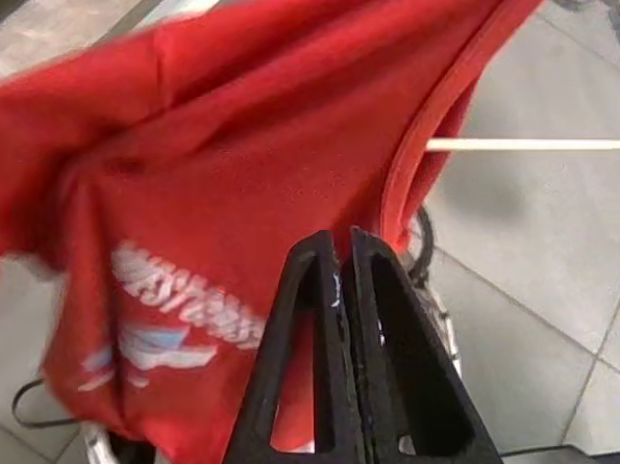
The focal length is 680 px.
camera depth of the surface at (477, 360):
1.1 m
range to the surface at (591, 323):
1.2 m
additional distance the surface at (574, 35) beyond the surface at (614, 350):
0.4 m
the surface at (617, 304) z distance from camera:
1.3 m
